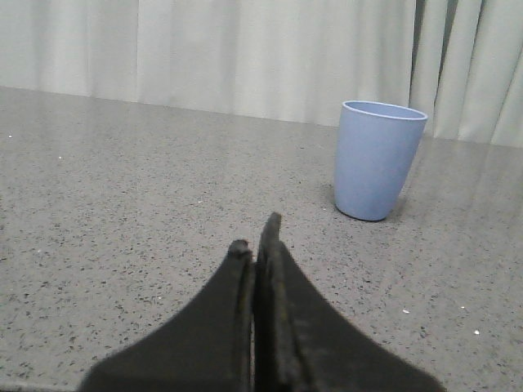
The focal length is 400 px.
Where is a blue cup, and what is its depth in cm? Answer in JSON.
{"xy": [377, 159], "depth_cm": 36.0}
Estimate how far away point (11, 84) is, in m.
0.76
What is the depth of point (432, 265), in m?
0.33
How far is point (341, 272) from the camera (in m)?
0.30
